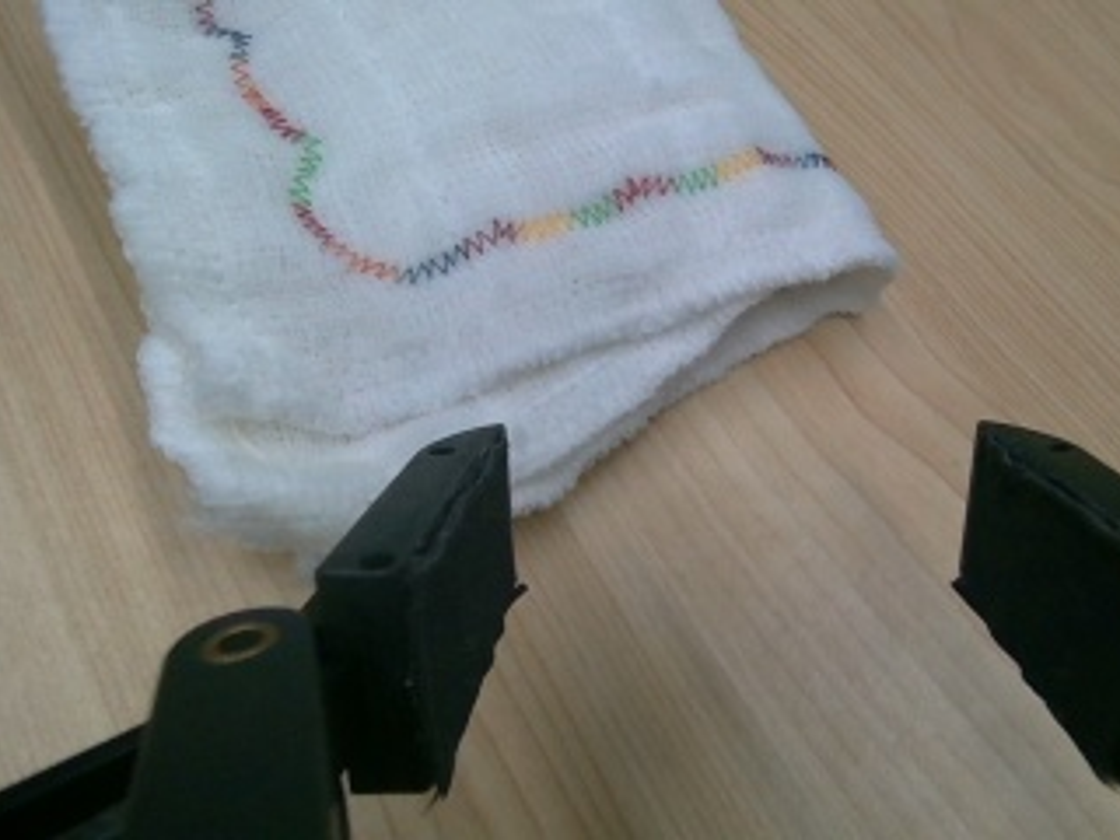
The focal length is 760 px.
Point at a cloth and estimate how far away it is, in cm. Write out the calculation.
Position in the image: (488, 211)
Edge pixels: (140, 285), (820, 151)
Span in the image = sqrt((820 - 140)^2 + (285 - 151)^2) = 693 px
True span: about 12.9 cm
Depth = focal length * true span / span in the image = 760 * 12.9 / 693 = 14.1 cm
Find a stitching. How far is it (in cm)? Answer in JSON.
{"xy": [645, 187], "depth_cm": 14.7}
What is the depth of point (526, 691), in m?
0.131
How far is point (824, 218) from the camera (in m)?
0.154
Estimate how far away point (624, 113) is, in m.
0.149
